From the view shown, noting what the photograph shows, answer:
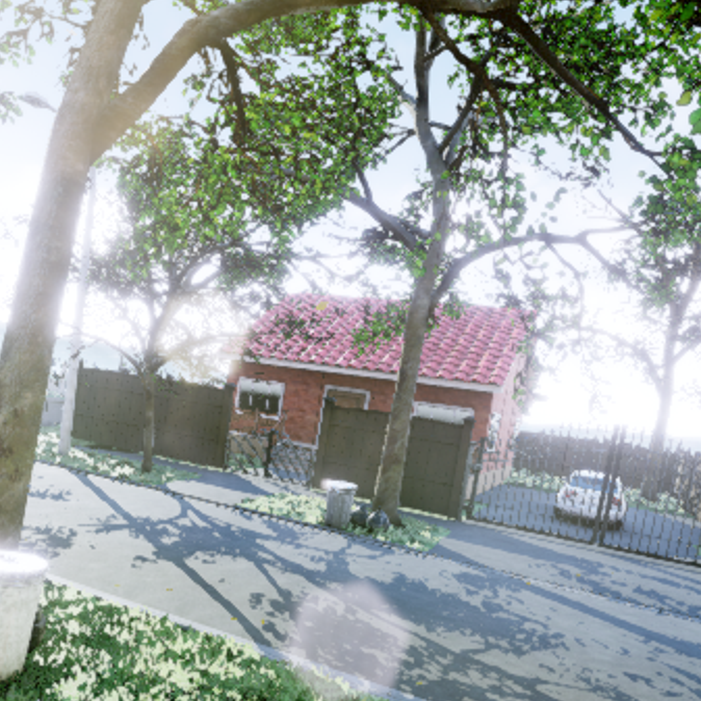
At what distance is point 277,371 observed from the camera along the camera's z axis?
997 inches

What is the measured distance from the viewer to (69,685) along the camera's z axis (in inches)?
187

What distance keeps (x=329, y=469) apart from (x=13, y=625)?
13.9 meters

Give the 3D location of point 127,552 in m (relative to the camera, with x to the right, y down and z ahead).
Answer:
(-3.34, 3.03, 9.31)

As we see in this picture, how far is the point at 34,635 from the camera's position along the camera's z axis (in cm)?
517

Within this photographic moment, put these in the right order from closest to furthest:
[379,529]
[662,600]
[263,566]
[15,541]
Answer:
[15,541], [263,566], [662,600], [379,529]

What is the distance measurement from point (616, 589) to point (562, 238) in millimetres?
8664

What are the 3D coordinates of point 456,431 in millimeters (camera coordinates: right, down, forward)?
(2619, 2176, 17291)

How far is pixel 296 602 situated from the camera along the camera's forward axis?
328 inches

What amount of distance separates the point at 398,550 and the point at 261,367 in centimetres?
1380

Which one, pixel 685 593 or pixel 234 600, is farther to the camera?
pixel 685 593

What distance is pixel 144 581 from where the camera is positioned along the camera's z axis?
8081mm

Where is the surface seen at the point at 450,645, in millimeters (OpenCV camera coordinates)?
(1196, 3562, 7711)

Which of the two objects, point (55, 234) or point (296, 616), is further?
point (296, 616)

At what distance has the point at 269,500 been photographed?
50.3ft

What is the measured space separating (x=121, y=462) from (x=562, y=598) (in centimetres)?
1216

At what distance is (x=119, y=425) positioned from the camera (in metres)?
20.8

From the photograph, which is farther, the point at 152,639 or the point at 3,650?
the point at 152,639

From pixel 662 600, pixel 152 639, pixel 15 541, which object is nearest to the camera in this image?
pixel 152 639

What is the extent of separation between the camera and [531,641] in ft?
27.6

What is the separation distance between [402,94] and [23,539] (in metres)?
14.8

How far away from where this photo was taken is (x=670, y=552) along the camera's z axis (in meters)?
17.0

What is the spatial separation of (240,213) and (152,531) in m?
5.46
